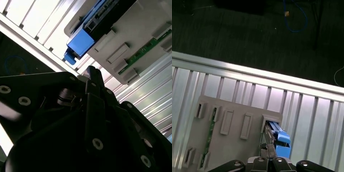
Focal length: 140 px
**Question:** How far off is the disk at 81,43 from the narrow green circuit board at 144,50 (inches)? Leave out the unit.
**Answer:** 7.6

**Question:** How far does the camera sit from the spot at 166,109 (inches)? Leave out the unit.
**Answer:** 16.9

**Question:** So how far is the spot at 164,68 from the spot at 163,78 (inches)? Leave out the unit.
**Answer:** 1.1

